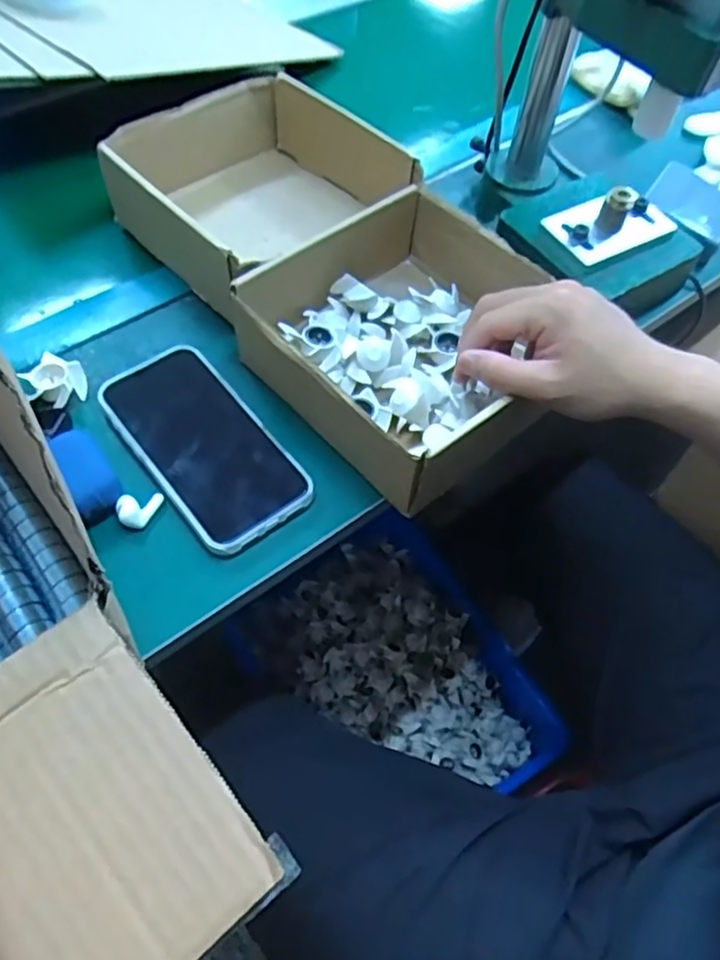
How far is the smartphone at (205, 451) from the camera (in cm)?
47.1
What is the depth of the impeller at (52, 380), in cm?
49.7
